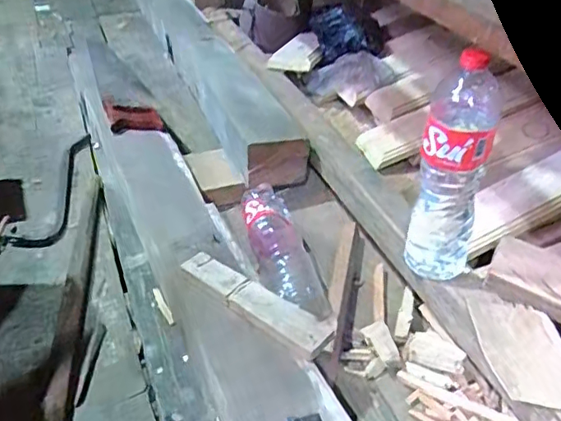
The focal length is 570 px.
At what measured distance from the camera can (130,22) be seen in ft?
5.578

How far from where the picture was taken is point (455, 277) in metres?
0.790

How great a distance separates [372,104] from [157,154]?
498 millimetres

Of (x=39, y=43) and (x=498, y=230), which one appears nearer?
(x=498, y=230)

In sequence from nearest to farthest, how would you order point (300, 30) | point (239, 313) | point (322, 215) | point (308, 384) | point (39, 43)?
1. point (308, 384)
2. point (239, 313)
3. point (322, 215)
4. point (300, 30)
5. point (39, 43)

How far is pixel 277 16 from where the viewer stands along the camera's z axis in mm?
1402

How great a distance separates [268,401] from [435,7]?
0.478 metres

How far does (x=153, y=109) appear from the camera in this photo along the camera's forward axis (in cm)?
108.6

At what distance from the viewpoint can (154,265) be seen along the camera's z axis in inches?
35.59

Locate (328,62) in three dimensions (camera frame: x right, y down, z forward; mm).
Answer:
(111, -341, 1303)

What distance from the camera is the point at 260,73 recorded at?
4.408 feet

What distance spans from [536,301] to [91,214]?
748 millimetres

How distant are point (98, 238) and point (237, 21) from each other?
2.483ft

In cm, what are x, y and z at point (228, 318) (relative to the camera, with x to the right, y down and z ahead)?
(-6.5, 13.6, 71.5)

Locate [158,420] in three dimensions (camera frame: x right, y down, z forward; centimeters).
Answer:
(-15.5, 26.7, 72.0)

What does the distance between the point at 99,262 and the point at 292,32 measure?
0.771m

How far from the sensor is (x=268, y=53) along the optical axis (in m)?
1.401

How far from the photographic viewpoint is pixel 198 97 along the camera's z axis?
1167 mm

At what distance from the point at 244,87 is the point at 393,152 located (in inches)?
13.19

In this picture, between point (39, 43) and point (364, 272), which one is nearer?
point (364, 272)

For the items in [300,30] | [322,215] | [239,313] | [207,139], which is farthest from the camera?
[300,30]

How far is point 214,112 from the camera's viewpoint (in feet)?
3.809
